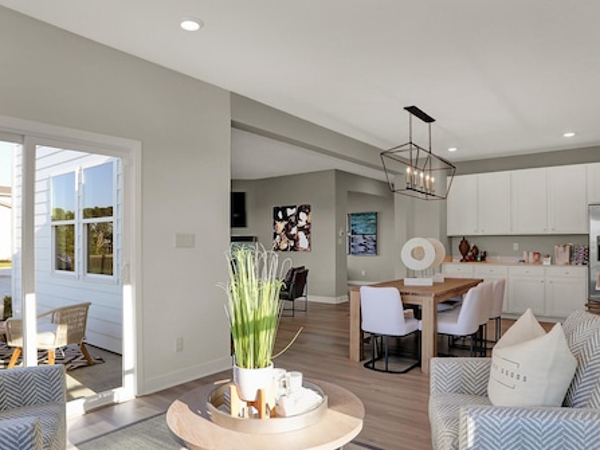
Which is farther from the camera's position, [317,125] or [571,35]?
[317,125]

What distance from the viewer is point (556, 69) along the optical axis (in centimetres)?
380

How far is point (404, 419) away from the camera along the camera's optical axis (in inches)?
119

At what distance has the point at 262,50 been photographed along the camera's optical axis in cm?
340

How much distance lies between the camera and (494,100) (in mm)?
4599

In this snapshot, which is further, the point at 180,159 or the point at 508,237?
the point at 508,237

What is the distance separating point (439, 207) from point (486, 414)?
245 inches

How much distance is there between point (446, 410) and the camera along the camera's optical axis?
6.60 feet

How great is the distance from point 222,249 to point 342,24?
216 cm

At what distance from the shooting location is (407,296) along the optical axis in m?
4.32

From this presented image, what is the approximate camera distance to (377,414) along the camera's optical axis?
3.13m

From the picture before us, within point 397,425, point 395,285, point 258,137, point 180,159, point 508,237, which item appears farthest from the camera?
point 508,237

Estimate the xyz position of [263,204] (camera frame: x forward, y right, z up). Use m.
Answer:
(9.84, -0.76, 0.41)

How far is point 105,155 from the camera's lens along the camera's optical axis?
135 inches

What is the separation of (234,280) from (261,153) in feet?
18.4

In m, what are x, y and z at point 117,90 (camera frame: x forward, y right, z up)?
(3.38, -1.31, 0.96)

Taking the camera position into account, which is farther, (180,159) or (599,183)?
(599,183)

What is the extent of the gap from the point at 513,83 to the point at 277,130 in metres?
2.25

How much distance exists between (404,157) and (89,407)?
5.96 m

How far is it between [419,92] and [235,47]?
1846mm

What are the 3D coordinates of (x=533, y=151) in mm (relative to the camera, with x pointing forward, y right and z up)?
(7056, 3421, 1077)

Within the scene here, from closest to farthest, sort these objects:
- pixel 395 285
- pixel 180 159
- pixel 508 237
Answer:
pixel 180 159 < pixel 395 285 < pixel 508 237

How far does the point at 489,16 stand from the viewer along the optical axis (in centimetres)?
294
